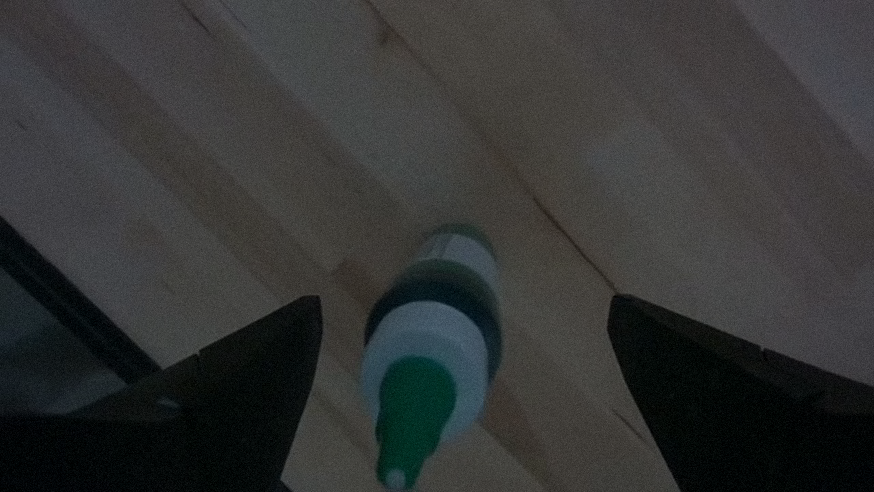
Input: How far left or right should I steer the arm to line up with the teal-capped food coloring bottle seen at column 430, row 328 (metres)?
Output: Probably 0.011 meters to the left.
